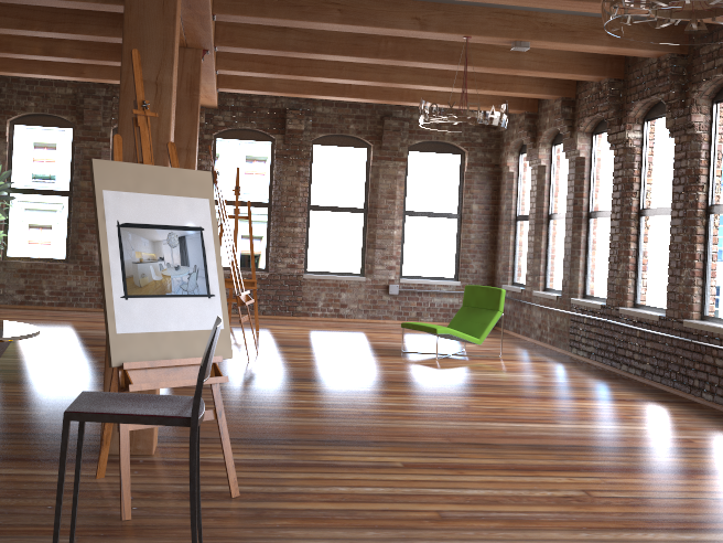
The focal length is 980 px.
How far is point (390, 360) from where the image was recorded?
34.0 ft

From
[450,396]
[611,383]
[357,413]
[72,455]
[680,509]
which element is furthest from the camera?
[611,383]

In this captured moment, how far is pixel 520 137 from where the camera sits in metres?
14.0

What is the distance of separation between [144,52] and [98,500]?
241 centimetres

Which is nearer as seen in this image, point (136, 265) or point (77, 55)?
point (136, 265)

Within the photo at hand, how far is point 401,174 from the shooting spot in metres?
15.0

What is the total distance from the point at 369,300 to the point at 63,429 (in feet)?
39.9

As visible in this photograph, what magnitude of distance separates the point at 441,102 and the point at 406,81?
3230 mm

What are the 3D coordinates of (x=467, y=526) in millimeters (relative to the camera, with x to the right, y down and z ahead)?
(478, 1143, 4420)

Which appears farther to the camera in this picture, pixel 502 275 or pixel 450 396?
pixel 502 275

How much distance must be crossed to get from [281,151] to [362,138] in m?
1.25

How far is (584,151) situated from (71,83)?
7474mm

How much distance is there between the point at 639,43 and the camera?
29.0 feet

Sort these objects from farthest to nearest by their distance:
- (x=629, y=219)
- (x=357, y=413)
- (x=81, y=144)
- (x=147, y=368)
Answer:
(x=81, y=144) → (x=629, y=219) → (x=357, y=413) → (x=147, y=368)

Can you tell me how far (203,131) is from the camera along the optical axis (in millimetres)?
14393

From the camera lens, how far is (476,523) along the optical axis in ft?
14.7

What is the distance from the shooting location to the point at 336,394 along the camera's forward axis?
312 inches

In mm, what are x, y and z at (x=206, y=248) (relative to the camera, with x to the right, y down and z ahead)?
(-767, -113, 4844)

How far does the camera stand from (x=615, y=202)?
1055cm

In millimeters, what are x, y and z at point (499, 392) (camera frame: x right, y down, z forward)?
(1202, 1046, 8508)

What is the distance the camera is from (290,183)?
1473cm

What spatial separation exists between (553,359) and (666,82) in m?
3.66

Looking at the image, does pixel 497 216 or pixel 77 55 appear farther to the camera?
pixel 497 216
